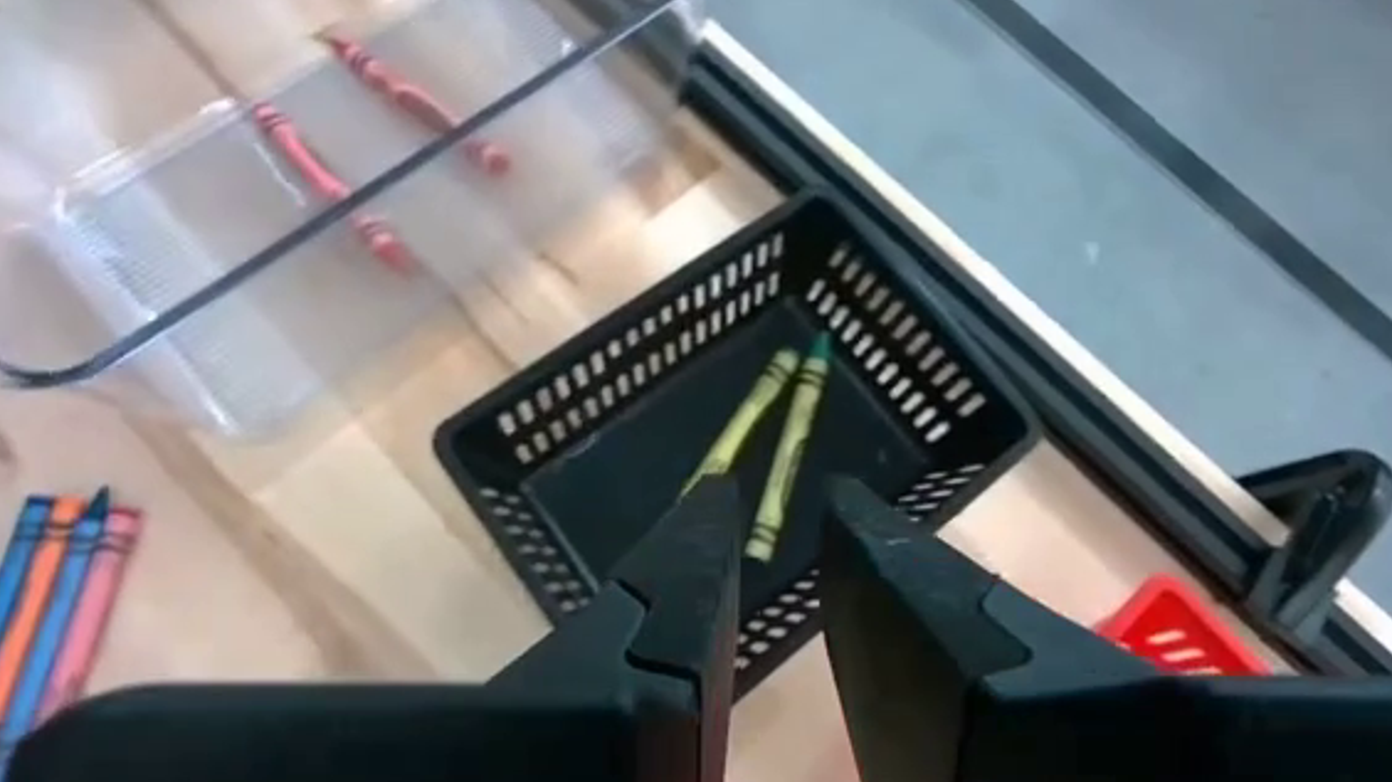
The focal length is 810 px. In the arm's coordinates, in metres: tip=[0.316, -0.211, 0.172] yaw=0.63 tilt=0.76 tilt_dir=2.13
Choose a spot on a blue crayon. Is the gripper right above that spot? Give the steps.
Blue crayon: at (38, 509)
Going straight down, the gripper lands at: (714, 642)
Error right in the picture ≈ -0.222 m
Error up in the picture ≈ 0.038 m
Picture right, in the arm's axes = (cos(yaw), sin(yaw)) = (cos(0.63), sin(0.63)) = (0.808, 0.589)
Picture up, in the arm's axes = (-sin(yaw), cos(yaw)) = (-0.589, 0.808)
Move = error right × picture right + error up × picture up = -0.222 × (0.808, 0.589) + 0.038 × (-0.589, 0.808) = (-0.202, -0.100) m
Target = tip + move = (0.316, -0.211) + (-0.202, -0.100) = (0.114, -0.311) m
Length of the move = √((-0.202)² + (-0.100)²) = 0.225 m
Lined up (within 0.02 m)? 0.225 ≥ 0.02, so no
